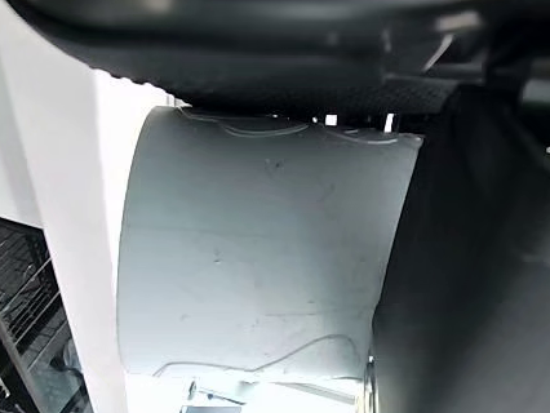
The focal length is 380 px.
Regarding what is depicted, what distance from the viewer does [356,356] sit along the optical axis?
7.7 cm

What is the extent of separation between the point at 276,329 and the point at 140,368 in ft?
0.11

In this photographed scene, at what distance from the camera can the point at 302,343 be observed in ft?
0.25

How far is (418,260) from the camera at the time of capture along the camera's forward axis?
58mm

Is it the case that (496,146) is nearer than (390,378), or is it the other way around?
(496,146)

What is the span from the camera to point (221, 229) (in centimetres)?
7.6

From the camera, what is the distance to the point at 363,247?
74 millimetres

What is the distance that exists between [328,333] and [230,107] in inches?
2.02

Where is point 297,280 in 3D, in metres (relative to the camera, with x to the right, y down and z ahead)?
(0.005, 0.015, 0.075)

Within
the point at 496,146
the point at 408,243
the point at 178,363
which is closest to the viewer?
the point at 496,146

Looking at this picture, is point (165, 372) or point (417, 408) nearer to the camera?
point (417, 408)

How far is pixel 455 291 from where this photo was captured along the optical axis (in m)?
0.05

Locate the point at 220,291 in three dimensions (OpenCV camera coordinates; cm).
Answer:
(-1.1, 1.7, 7.7)

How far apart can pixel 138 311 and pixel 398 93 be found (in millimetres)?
65

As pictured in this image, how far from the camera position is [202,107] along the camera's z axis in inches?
3.44

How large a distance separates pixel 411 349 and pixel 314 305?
0.02 m

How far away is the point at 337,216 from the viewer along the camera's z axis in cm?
7.5

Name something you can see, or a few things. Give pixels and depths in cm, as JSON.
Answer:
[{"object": "cup", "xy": [267, 245], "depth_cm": 7.5}]
